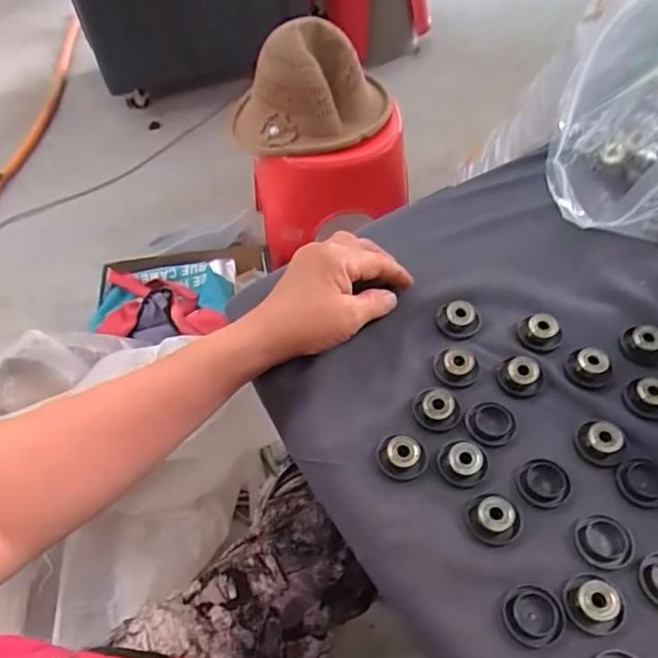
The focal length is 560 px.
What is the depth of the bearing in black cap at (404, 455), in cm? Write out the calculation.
Endpoints: (377, 458), (425, 458)
Real size ~ 3.2 cm
Apparent size = 425 - 377 = 48 px
Depth = focal length * real size / apparent size = 560 * 3.2 / 48 = 37.3 cm
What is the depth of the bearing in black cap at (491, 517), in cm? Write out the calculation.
Endpoints: (468, 520), (520, 520)
Real size ~ 3.3 cm
Apparent size = 520 - 468 = 52 px
Depth = focal length * real size / apparent size = 560 * 3.3 / 52 = 35.5 cm
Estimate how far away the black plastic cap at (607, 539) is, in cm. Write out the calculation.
Endpoints: (575, 542), (633, 543)
Real size ~ 3.5 cm
Apparent size = sqrt((633 - 575)**2 + (543 - 542)**2) = 58 px
Depth = focal length * real size / apparent size = 560 * 3.5 / 58 = 33.8 cm
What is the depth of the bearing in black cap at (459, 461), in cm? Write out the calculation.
Endpoints: (437, 463), (487, 463)
Real size ~ 3.3 cm
Apparent size = 487 - 437 = 50 px
Depth = focal length * real size / apparent size = 560 * 3.3 / 50 = 37.0 cm
